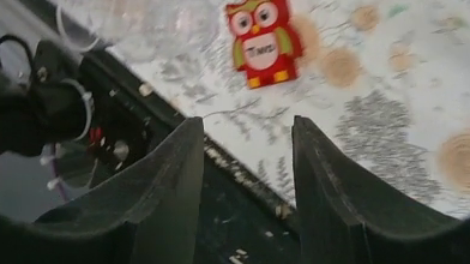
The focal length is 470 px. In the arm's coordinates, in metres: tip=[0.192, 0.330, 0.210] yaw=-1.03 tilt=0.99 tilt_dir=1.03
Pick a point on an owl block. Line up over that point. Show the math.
Owl block: pixel (264, 40)
Going straight down, the gripper lands at: (422, 86)
Error right in the picture ≈ -0.110 m
Error up in the picture ≈ 0.030 m
Picture right, in the arm's axes = (cos(yaw), sin(yaw)) = (cos(-1.03), sin(-1.03)) = (0.515, -0.857)
Picture up, in the arm's axes = (-sin(yaw), cos(yaw)) = (0.857, 0.515)
Move = error right × picture right + error up × picture up = -0.110 × (0.515, -0.857) + 0.030 × (0.857, 0.515) = (-0.031, 0.110) m
Goal = tip + move = (0.192, 0.330) + (-0.031, 0.110) = (0.161, 0.440) m
Distance to move = √((-0.031)² + 0.110²) = 0.114 m
Lined up to begin with (within 0.02 m)? 0.114 ≥ 0.02, so no
